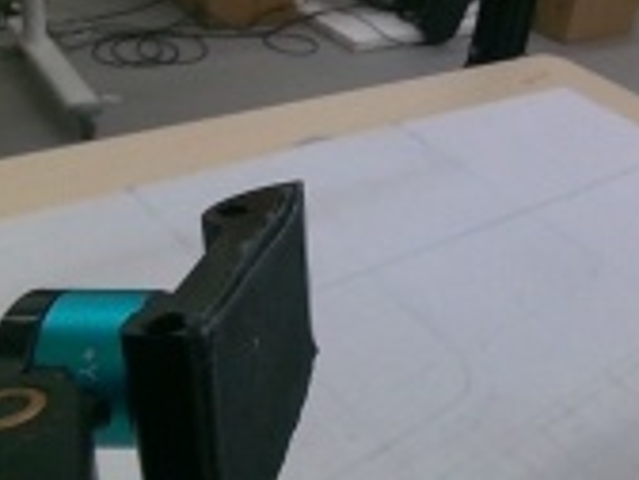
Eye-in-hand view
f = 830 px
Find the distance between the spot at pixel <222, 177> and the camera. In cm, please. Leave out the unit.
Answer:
51.6
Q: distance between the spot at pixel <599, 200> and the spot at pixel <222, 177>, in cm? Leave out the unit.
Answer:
24.8
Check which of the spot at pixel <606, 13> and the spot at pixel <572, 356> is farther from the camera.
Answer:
spot at pixel <606, 13>
